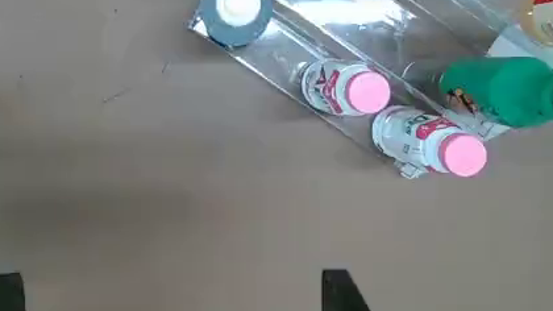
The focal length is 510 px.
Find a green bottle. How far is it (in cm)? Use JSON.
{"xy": [518, 92], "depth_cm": 43.5}
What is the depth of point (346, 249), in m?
0.683
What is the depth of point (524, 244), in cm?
67.6
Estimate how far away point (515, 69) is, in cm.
44.5
